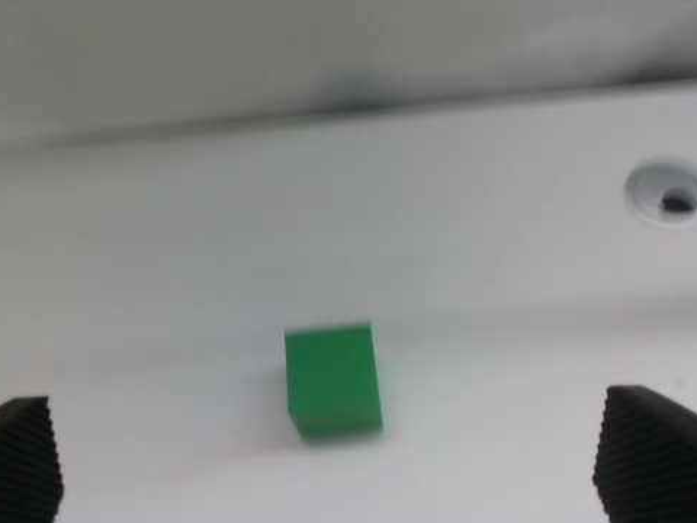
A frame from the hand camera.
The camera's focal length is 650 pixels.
Query: From the camera's point of view, which is nearer: point (477, 485) or point (257, 137)? Format: JSON
Result: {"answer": "point (477, 485)"}
Query: Depth reading at point (416, 268)? (Unit: centimetres) Format: JSON
Result: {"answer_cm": 46.0}
Query: Is point (549, 177) at less than 100 cm from the camera? Format: JSON
Result: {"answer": true}
Query: In the actual world, point (549, 177) is how far from point (477, 485)? (Unit: centimetres) Format: JSON
Result: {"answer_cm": 22.9}
Query: how far point (416, 268) from point (539, 140)
(Unit: centimetres) Format: JSON
Result: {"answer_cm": 14.5}
Query: please estimate depth for point (539, 140)
(Unit: centimetres) Format: JSON
Result: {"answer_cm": 50.9}
Query: From where this photo was taken, how far away is point (572, 51)? (Unit: centimetres) Format: JSON
Result: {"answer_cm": 53.9}
Query: Quick check: how far is point (572, 51) from point (26, 82)? (Unit: centimetres) Format: JSON
Result: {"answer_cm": 42.6}
